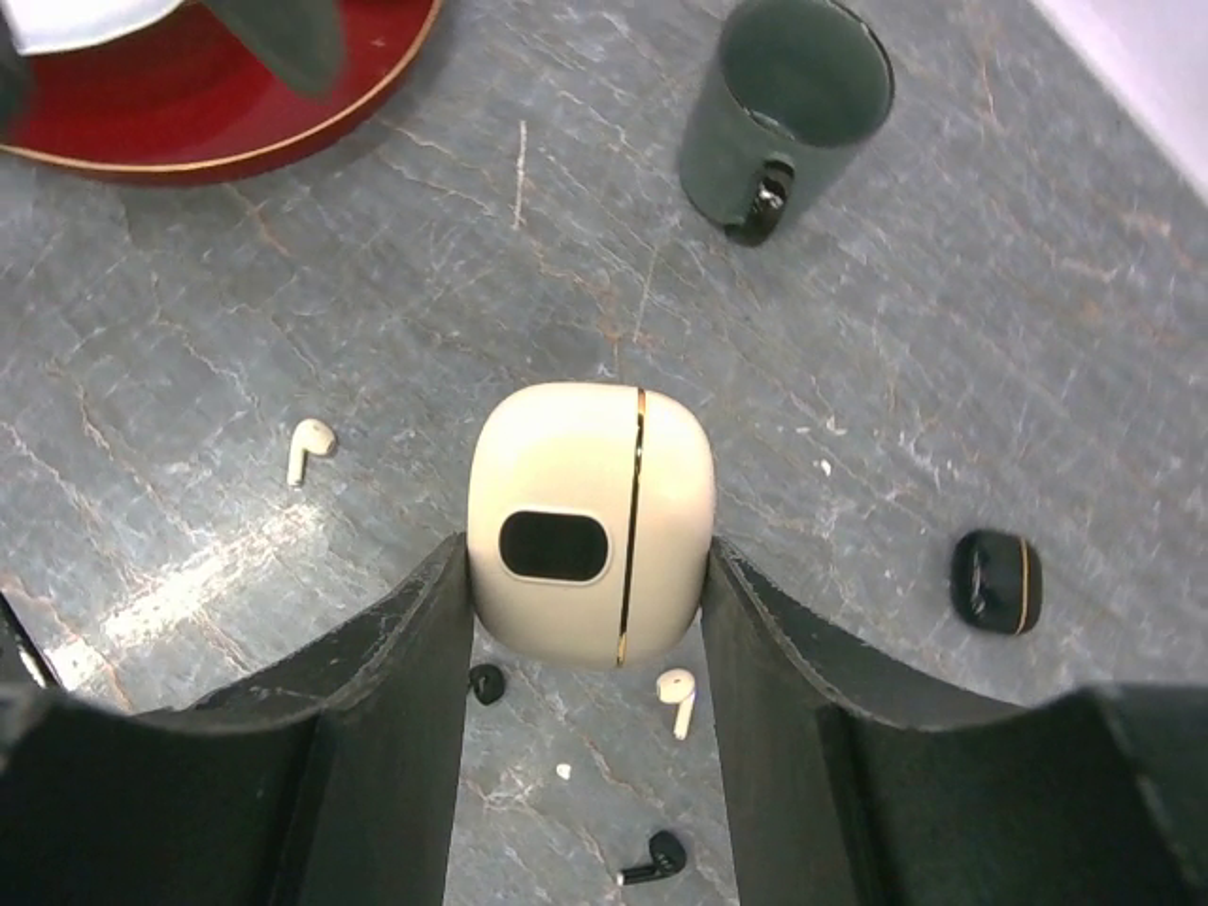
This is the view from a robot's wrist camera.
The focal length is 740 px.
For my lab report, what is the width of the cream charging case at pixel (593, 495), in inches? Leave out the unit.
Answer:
1.7
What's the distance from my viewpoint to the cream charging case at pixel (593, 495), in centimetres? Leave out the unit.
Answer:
12.6
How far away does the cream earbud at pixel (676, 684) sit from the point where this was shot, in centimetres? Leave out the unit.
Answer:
34.5
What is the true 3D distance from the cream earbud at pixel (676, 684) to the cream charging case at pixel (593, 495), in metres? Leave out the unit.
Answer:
0.244
